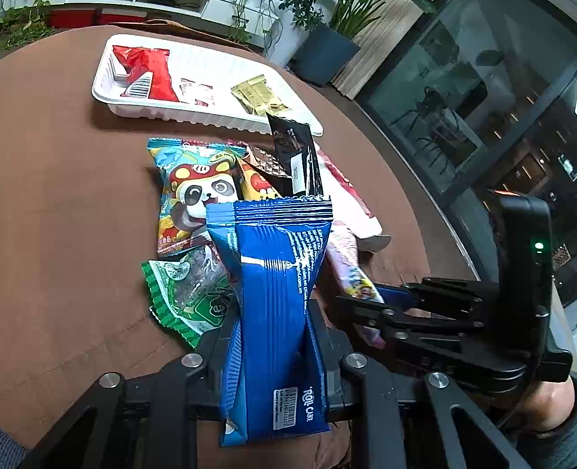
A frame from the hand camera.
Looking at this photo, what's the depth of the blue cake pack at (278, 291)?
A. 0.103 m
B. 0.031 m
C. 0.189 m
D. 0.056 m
A
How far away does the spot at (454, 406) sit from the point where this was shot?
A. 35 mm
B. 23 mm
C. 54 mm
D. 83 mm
C
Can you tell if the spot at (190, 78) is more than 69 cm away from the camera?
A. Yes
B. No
B
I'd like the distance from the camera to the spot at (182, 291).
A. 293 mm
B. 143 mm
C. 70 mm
B
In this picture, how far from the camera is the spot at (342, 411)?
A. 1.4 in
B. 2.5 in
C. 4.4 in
B
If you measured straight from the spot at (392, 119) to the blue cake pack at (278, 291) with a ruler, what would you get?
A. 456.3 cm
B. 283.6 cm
B
